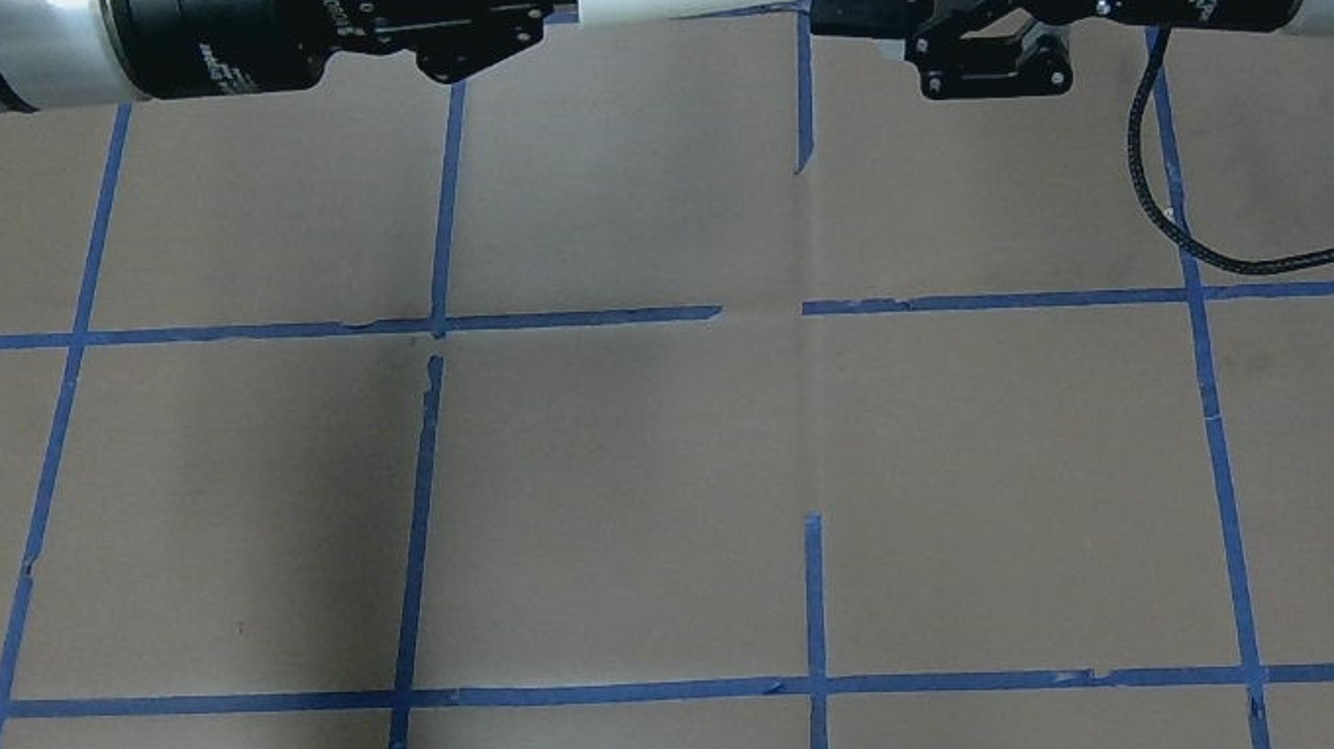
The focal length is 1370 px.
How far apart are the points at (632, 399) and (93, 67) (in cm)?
43.6
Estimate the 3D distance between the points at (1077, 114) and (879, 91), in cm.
13.6
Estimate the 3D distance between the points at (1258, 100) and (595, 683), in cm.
58.0
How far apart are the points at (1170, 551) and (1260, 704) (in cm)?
9.7
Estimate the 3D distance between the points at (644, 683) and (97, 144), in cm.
55.1
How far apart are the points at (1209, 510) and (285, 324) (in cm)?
59.7
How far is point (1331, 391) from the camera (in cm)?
83.8
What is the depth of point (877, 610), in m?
0.799
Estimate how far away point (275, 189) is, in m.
0.943
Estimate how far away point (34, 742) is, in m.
0.796
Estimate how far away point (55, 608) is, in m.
0.830
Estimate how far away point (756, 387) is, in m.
0.864
